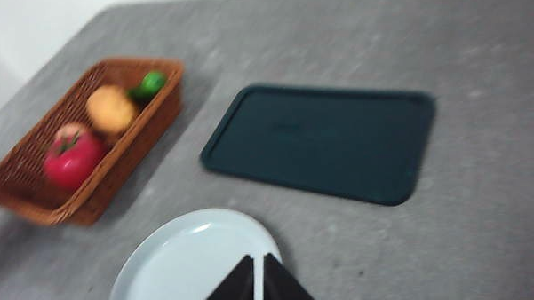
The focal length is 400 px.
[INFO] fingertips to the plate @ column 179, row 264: 0.333 metres
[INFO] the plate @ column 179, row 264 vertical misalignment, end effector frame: 0.182 metres down
